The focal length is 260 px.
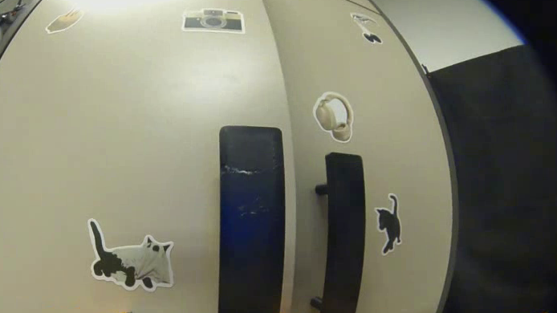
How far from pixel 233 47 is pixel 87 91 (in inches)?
4.62

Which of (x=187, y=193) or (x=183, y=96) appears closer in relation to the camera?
(x=187, y=193)

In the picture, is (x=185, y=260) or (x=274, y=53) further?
(x=274, y=53)

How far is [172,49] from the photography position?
0.174 metres

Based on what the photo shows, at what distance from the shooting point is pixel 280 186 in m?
0.122

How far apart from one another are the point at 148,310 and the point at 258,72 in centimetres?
19.9

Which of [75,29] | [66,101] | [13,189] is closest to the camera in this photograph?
[13,189]

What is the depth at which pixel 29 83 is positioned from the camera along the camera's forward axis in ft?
0.421

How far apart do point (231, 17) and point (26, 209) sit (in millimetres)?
244

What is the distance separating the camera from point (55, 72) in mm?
139

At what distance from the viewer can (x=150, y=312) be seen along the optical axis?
110 millimetres

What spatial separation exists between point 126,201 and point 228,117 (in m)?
0.089

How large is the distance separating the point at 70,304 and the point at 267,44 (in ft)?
0.867

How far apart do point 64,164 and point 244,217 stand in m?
0.121

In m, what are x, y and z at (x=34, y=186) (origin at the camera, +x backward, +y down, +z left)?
(-0.108, 0.014, 0.153)

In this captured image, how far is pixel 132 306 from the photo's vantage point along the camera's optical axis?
0.353ft

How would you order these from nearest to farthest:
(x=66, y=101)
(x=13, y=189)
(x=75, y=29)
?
(x=13, y=189) → (x=66, y=101) → (x=75, y=29)

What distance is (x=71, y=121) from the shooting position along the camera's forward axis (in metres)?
0.131

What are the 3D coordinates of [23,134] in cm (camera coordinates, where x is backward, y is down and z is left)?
(-11.5, -3.1, 17.4)

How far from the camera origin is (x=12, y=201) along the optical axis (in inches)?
3.87

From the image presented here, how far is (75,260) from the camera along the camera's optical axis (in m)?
0.104

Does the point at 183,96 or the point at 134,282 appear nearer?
the point at 134,282

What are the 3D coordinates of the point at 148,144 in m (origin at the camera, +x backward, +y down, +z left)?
(-0.143, -0.010, 0.078)
